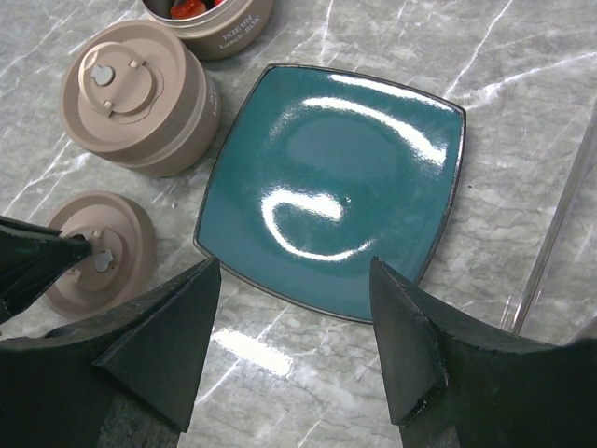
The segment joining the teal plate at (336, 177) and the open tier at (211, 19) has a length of 17 cm.
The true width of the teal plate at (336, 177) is 19 cm.
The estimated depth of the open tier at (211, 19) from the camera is 30 cm.
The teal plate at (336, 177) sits 29 cm from the camera.
